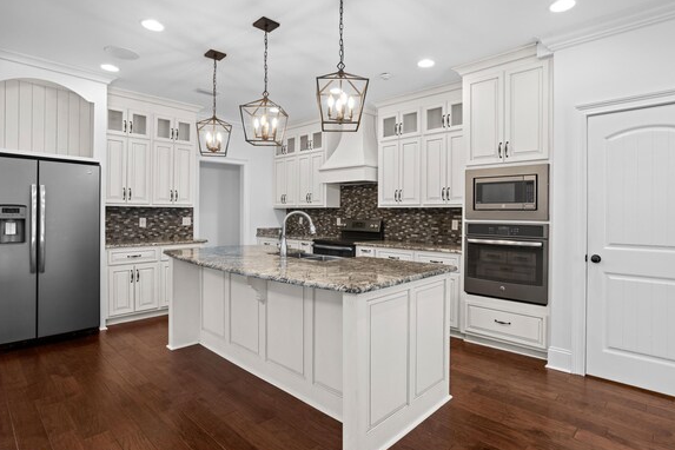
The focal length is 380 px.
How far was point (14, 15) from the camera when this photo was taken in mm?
2946

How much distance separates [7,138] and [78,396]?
2.98 metres

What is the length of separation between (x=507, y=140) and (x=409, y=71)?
4.01 feet

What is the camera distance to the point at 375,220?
17.3ft

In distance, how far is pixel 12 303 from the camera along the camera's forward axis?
142 inches

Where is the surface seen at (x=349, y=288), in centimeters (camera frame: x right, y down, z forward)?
(6, 30, 180)

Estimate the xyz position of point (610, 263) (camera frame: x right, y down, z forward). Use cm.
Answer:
(209, 29, 286)

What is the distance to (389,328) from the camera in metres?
2.08

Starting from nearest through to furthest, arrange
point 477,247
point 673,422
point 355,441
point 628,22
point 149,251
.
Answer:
point 355,441, point 673,422, point 628,22, point 477,247, point 149,251

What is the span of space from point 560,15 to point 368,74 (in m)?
1.81

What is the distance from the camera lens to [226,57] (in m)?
3.63

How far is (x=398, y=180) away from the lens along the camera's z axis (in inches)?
182

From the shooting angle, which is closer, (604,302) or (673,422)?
(673,422)

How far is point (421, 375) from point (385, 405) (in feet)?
1.23

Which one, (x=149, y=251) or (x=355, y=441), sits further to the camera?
(x=149, y=251)

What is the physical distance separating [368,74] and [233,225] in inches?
148

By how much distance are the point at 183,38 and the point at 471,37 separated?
2.40m

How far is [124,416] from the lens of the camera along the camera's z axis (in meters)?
2.39

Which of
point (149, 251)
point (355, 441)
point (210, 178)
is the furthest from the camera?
point (210, 178)

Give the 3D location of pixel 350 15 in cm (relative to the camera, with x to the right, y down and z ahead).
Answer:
(10, -154, 283)

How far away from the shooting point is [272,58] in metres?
3.65

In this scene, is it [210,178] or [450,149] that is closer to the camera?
[450,149]

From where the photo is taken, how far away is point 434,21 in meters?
2.89
